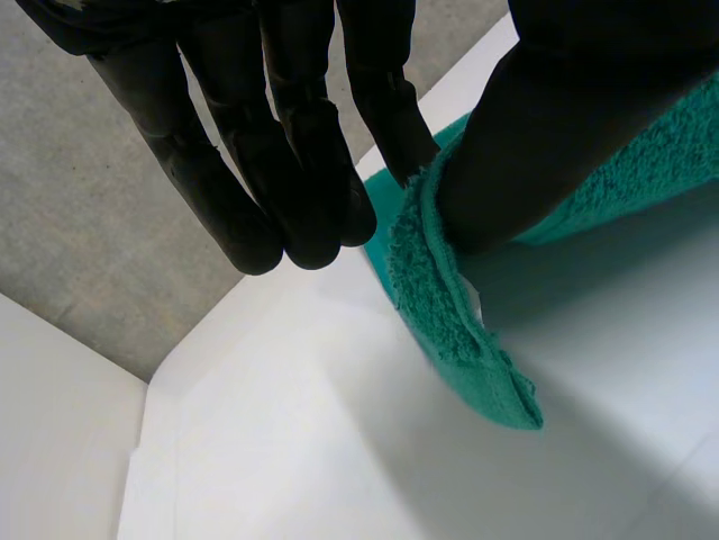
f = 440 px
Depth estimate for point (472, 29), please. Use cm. 63.9
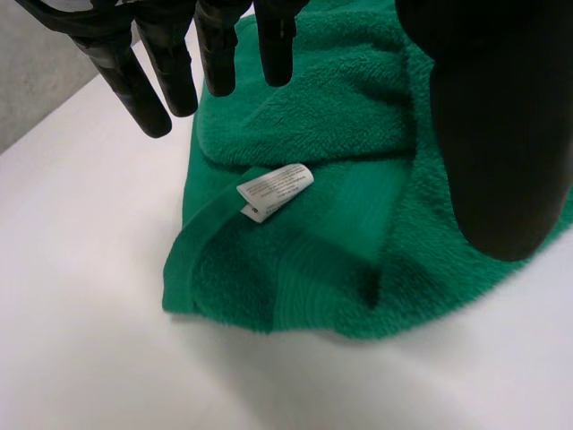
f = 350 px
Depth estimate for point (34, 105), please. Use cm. 51.9
